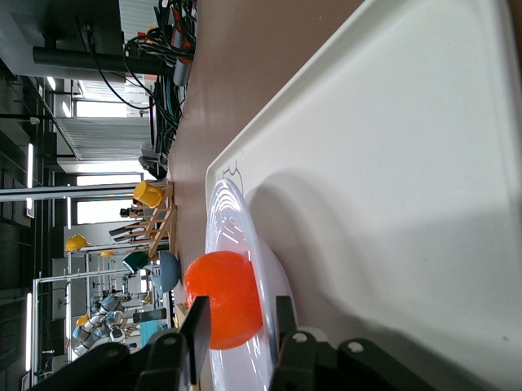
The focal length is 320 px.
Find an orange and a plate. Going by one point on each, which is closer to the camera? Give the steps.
Orange: pixel (220, 276), depth ≈ 21.3 cm
Plate: pixel (243, 366), depth ≈ 27.2 cm
Comparison: 21.3 < 27.2
Answer: orange
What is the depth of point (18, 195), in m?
1.171
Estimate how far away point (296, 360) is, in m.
0.100
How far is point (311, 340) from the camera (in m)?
0.115
